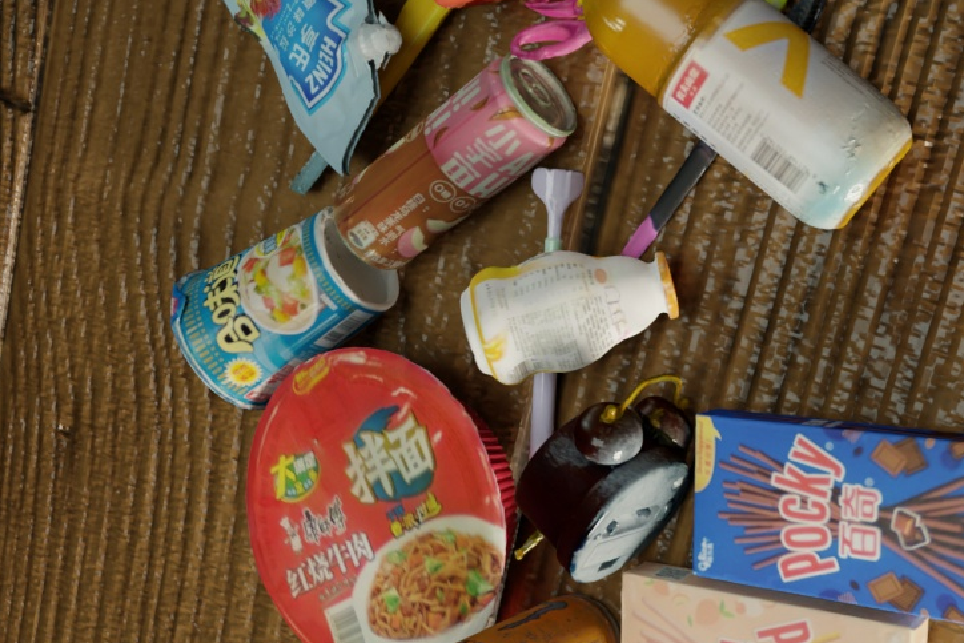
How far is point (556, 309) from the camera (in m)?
0.604
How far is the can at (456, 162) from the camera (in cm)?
68.6
